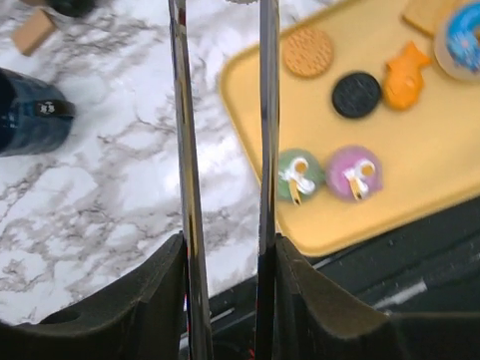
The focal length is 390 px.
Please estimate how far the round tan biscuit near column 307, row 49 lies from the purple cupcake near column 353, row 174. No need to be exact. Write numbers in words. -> thirteen centimetres
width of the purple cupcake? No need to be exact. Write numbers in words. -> five centimetres
